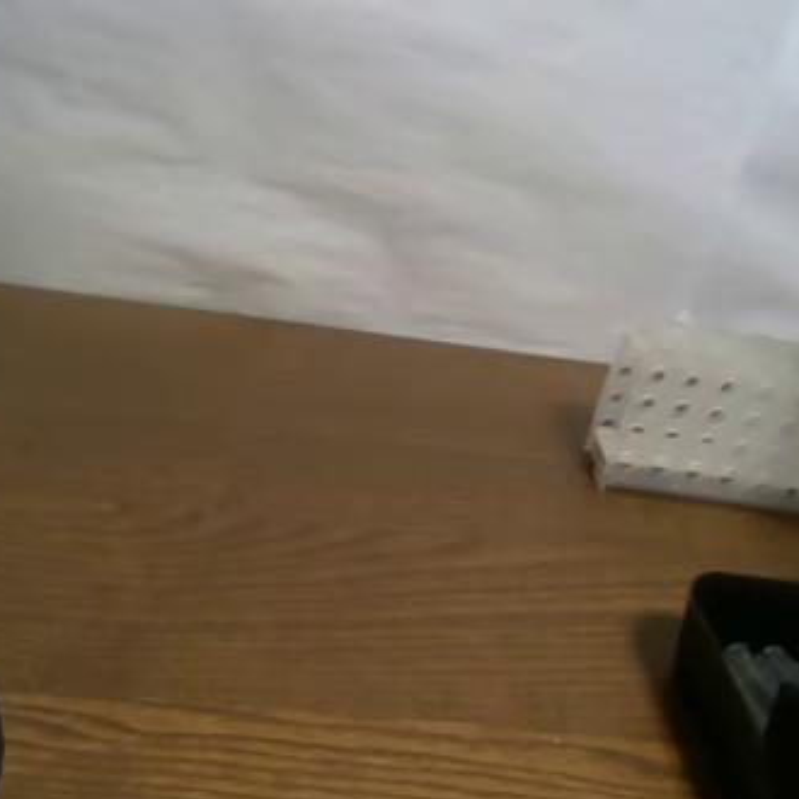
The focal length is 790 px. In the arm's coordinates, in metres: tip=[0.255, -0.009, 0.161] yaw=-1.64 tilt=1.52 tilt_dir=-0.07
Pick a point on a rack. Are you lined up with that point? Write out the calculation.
Rack: pixel (751, 424)
Going straight down, the gripper lands: below the picture
Error right in the picture: about 0.234 m
Error up in the picture: about 0.357 m
Picture right, in the arm's axes = (cos(yaw), sin(yaw)) = (cos(-1.64), sin(-1.64)) = (-0.069, -0.998)
Picture up, in the arm's axes = (-sin(yaw), cos(yaw)) = (0.998, -0.069)
Move = error right * picture right + error up * picture up = 0.234 * (-0.069, -0.998) + 0.357 * (0.998, -0.069) = (0.340, -0.258) m
Goal = tip + move = (0.255, -0.009) + (0.340, -0.258) = (0.595, -0.267) m
Length of the move = sqrt(0.340^2 + (-0.258)^2) = 0.427 m
Lined up (within 0.02 m)? 0.427 >= 0.02, so no
